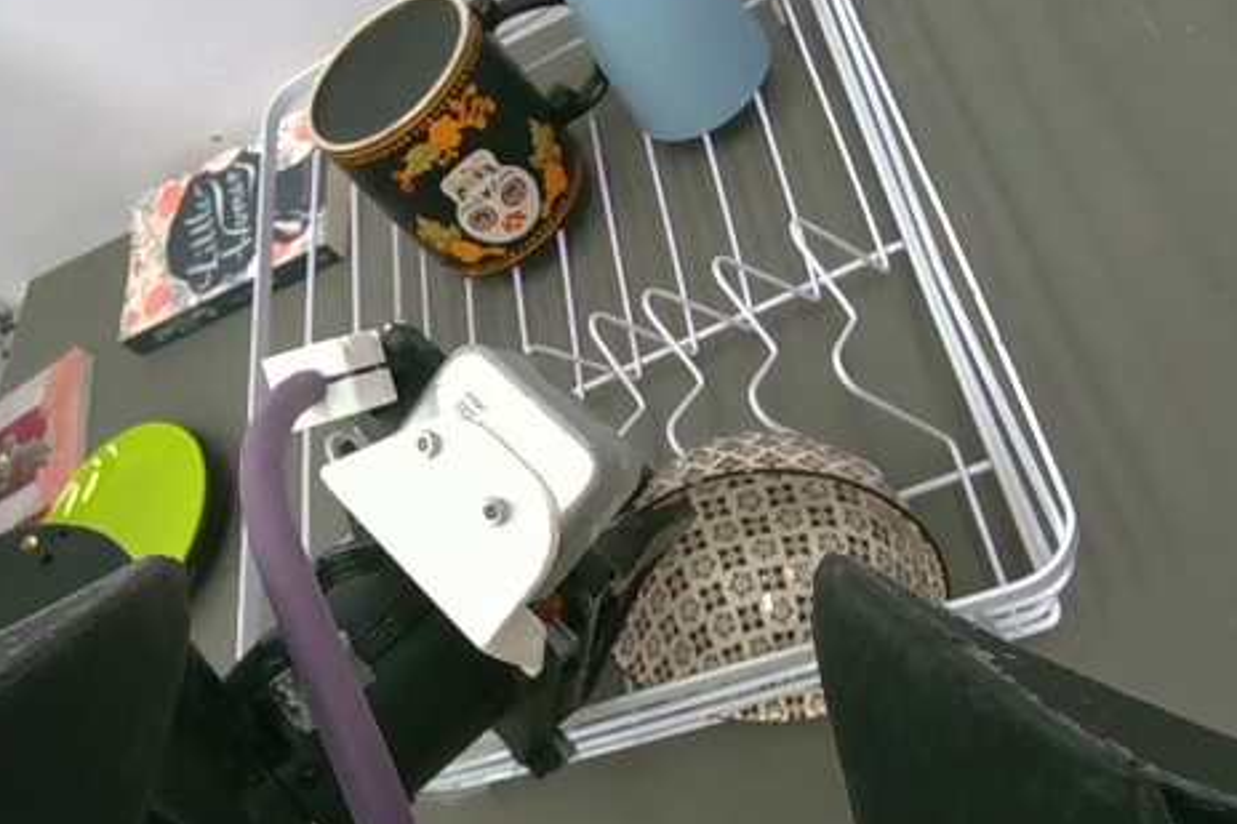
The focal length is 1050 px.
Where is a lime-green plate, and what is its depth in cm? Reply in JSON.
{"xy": [142, 486], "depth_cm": 67.2}
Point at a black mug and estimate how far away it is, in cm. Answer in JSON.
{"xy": [427, 113], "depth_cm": 48.4}
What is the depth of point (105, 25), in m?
0.688
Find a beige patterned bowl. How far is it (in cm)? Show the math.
Location: (723, 601)
Opposite edges: (727, 438), (791, 647)
Size in the image = √((791 − 727)² + (647 − 438)²) = 219 px
Real size ≈ 6.8 cm
Depth = focal length × real size ÷ size in the image = 1050 × 6.8 ÷ 219 = 32.6 cm
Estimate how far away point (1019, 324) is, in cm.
41.4
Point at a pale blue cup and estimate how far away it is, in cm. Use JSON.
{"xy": [675, 38], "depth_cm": 48.4}
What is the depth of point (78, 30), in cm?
69.2
